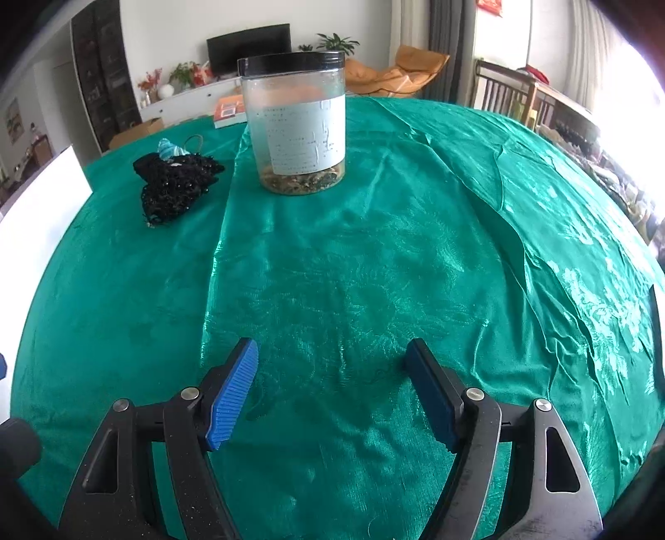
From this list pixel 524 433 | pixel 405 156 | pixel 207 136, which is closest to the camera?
pixel 524 433

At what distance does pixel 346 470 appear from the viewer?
3.42 inches

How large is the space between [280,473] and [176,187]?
0.210 m

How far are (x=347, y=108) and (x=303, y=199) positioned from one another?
296 millimetres

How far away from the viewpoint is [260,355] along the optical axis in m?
0.122

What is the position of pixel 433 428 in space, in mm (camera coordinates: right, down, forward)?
(36, 54, 74)

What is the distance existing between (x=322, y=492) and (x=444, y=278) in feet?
0.449

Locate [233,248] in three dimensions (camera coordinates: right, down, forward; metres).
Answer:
(-0.068, -0.018, 0.170)

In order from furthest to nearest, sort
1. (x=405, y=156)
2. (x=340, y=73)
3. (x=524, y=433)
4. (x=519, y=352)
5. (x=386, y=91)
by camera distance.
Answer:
1. (x=386, y=91)
2. (x=405, y=156)
3. (x=340, y=73)
4. (x=519, y=352)
5. (x=524, y=433)

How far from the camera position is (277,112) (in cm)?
15.3

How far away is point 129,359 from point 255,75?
0.679 ft

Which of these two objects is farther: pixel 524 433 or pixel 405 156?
pixel 405 156

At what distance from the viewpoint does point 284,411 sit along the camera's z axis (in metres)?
0.105

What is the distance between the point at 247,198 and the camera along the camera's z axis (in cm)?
20.9

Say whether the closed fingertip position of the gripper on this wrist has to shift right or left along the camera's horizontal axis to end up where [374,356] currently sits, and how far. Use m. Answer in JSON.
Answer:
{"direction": "right", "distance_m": 0.021}

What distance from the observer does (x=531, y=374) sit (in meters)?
0.103

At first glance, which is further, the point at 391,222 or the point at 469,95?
the point at 469,95

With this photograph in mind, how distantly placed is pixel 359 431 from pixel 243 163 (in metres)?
0.271

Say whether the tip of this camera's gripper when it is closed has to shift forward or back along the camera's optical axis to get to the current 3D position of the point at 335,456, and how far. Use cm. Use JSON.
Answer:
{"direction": "back", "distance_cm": 3.8}

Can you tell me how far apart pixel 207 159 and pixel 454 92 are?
2.601m

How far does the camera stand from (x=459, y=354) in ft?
0.385

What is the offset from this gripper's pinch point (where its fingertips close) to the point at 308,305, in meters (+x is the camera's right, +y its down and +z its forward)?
(-0.014, -0.019, 0.012)

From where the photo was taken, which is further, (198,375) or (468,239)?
(468,239)

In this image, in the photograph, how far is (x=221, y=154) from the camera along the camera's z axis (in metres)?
0.279

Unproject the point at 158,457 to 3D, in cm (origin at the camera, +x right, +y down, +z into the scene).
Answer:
(-9.1, 9.7, 8.6)

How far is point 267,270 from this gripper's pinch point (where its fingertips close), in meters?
0.063

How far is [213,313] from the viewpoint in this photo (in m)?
0.137
